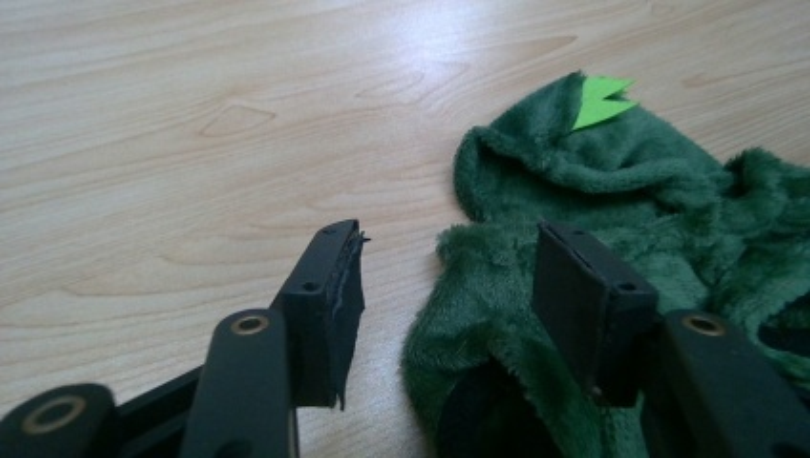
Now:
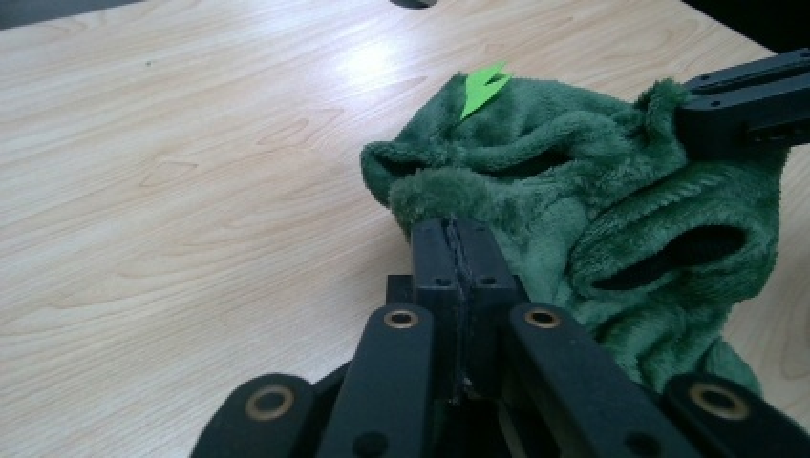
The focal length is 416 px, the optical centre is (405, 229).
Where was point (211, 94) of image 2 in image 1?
[300, 24]
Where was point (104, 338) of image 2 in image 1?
[130, 351]
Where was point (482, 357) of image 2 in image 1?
on the gripper
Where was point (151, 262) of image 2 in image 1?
[205, 244]
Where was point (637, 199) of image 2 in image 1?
moved
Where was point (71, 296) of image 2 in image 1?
[93, 280]
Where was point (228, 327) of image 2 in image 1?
hidden
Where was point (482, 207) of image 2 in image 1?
moved
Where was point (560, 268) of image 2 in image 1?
moved
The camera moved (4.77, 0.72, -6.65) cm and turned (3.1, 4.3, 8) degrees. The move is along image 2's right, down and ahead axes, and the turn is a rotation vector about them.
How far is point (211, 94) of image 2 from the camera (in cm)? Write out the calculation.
In image 1: (300, 24)
Lens distortion: small
Without the rotation = (300, 24) rotated by (-3.1, -4.3, -8) degrees = (243, 65)
Shift in x = 243 - 211 = 32 px
Pixels from centre = 243 - 405 = -162 px
Depth = (focal length * move right - pixels from centre * move ahead) / shift = (416 * 4.77 - (-162) * (-6.65)) / 32 = (1984.32 - 1077.3) / 32 = 907.02 / 32 = 28.3 cm
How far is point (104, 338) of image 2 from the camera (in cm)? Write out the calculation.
In image 1: (130, 351)
Lens distortion: small
Without the rotation = (130, 351) rotated by (-3.1, -4.3, -8) degrees = (100, 426)
Shift in y = 426 - 338 = 88 px
Pixels from centre = 426 - 229 = 197 px
Depth = (focal length * move down - pixels from centre * move ahead) / shift = (416 * 0.72 - 197 * (-6.65)) / 88 = (299.52 - (-1310.05)) / 88 = 1609.57 / 88 = 18.3 cm
